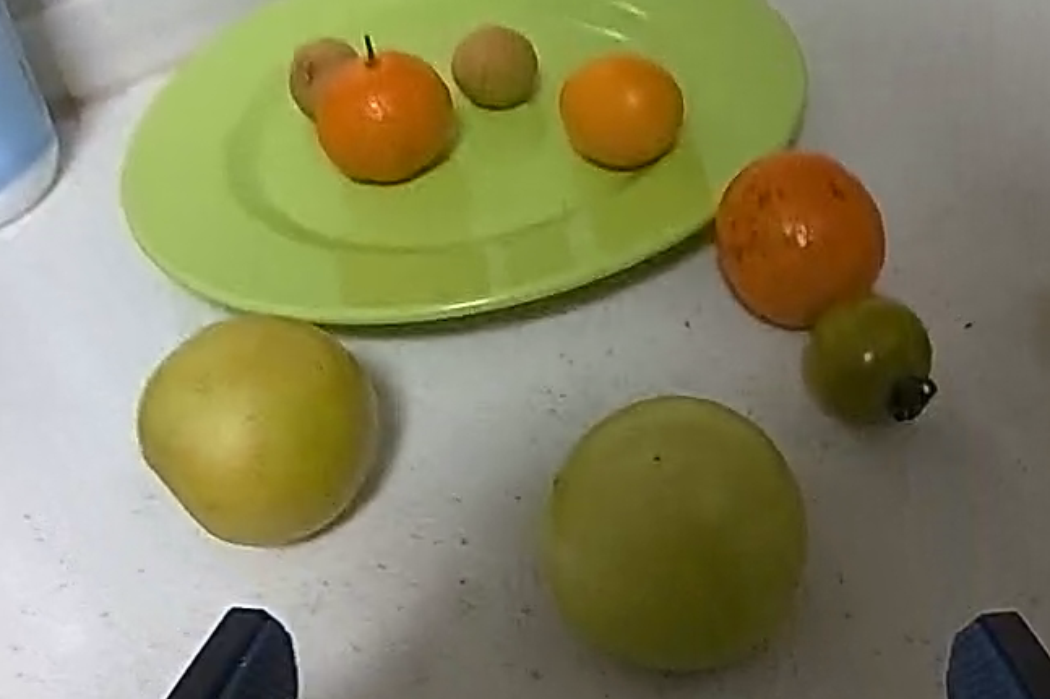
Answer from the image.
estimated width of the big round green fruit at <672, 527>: 4.6 centimetres
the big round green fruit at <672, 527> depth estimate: 16.2 centimetres
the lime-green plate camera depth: 28.9 centimetres
